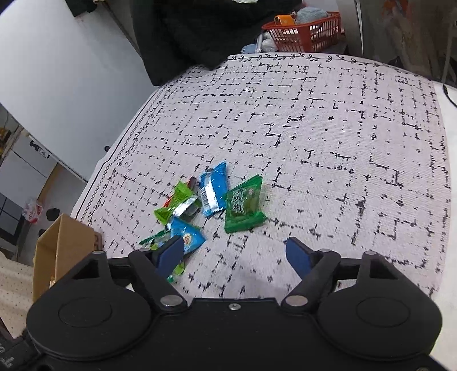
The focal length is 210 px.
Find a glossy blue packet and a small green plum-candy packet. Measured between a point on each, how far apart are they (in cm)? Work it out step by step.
Glossy blue packet: at (213, 189), depth ≈ 26.9 cm
Small green plum-candy packet: at (243, 215), depth ≈ 21.7 cm
Offset across the image ≈ 4.4 cm
Depth offset = 26.9 - 21.7 = 5.2 cm
Distance = sqrt(offset across the image^2 + depth offset^2) = sqrt(4.4^2 + 5.2^2) = 6.8 cm
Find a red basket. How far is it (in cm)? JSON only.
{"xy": [314, 36], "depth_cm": 34.9}
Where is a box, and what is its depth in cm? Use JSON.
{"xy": [68, 240], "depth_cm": 26.1}
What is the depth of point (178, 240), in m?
0.124
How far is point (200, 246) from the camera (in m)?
0.252
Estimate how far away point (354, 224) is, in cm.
18.8
